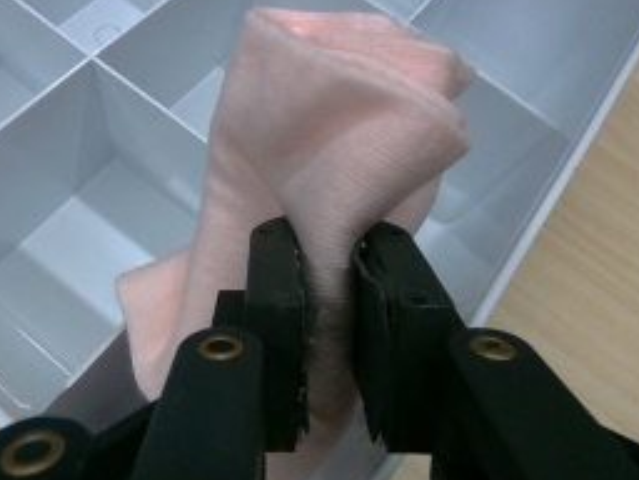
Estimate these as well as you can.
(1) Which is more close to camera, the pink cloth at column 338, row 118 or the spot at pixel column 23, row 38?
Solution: the pink cloth at column 338, row 118
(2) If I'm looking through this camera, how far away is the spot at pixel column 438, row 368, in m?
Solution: ~0.074 m
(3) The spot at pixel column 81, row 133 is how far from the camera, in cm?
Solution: ~16.8 cm
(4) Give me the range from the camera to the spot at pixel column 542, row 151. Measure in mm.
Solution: ~181 mm
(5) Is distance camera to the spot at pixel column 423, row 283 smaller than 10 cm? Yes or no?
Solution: yes
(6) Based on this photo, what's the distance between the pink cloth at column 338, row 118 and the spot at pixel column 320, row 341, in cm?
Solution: ~3.6 cm
